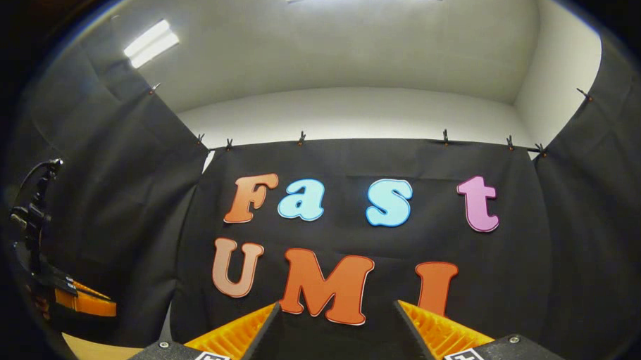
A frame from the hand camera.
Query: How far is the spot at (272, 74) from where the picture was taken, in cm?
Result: 196.0
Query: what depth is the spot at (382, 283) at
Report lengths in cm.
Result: 63.2
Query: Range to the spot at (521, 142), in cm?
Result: 127.5
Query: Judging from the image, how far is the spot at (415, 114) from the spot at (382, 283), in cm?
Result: 148.5
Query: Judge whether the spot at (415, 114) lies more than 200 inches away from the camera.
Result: no
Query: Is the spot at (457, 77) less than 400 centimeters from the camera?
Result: yes
